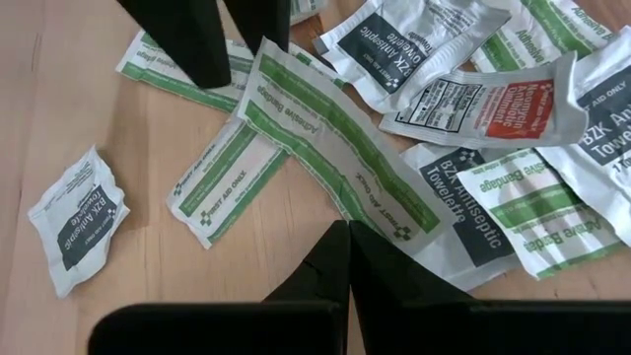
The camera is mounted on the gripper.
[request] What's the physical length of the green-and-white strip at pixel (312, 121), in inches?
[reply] 3.5 in
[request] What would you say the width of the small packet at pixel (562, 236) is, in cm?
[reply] 2.3 cm
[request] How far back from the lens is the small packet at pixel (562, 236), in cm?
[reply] 8.8 cm
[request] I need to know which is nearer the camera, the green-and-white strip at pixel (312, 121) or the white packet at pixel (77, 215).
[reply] the green-and-white strip
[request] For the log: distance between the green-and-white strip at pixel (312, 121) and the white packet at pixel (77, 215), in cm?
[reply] 11.9 cm
